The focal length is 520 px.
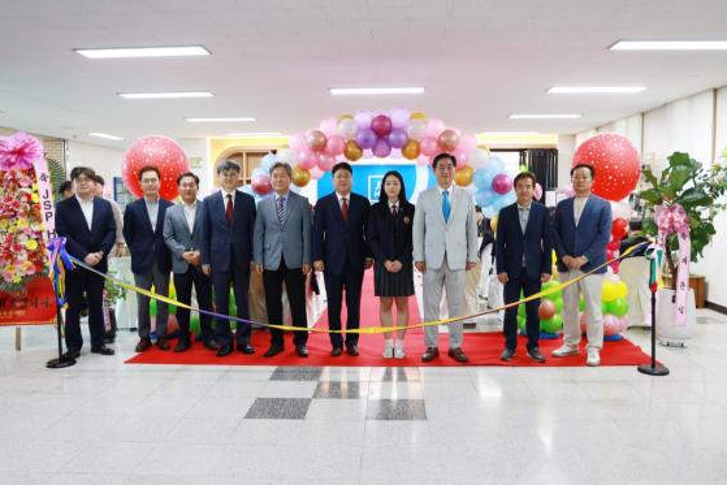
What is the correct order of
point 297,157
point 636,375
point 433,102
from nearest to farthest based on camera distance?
point 636,375
point 297,157
point 433,102

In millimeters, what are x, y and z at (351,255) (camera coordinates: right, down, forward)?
(-94, 104, 4237)

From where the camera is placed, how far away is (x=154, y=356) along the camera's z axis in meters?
4.47

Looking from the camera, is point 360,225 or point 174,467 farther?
point 360,225

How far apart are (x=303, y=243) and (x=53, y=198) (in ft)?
6.99

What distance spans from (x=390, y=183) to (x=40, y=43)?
146 inches

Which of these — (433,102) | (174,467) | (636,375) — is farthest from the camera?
(433,102)

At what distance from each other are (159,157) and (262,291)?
1923 millimetres

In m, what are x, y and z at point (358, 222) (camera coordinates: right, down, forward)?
(-0.04, -0.16, 4.23)

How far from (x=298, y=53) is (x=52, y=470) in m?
4.23

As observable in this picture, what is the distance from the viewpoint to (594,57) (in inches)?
216

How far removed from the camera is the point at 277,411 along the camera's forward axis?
325 centimetres

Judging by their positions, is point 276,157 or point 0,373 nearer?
point 0,373

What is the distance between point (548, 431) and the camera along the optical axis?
2.93m

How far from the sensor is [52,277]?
13.7ft

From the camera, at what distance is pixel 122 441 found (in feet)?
9.38

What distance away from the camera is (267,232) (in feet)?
14.2

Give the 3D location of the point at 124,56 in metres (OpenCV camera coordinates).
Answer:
(-2.48, -1.93, 5.47)

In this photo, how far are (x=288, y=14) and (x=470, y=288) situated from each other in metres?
3.18

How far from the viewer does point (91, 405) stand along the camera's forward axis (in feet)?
11.1

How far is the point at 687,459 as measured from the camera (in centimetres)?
257

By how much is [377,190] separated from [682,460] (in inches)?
438
